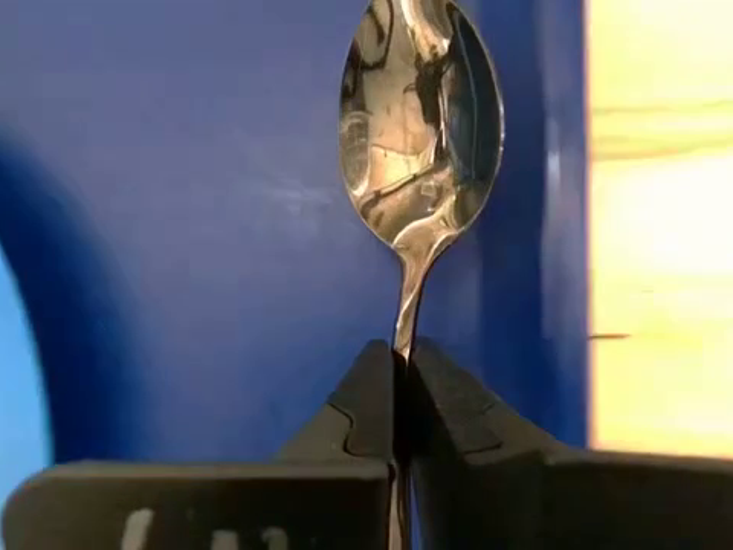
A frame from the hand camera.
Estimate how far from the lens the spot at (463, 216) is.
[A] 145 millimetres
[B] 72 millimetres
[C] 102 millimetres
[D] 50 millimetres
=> C
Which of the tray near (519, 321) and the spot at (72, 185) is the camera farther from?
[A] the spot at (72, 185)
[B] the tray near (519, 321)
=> A
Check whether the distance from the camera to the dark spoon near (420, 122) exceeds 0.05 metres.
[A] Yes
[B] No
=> A
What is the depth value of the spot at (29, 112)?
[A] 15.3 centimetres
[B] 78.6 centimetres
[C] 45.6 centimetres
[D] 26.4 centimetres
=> A
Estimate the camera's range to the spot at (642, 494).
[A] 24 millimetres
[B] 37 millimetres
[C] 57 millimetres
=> B
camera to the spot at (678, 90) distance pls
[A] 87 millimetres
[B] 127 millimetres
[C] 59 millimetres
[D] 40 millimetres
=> B
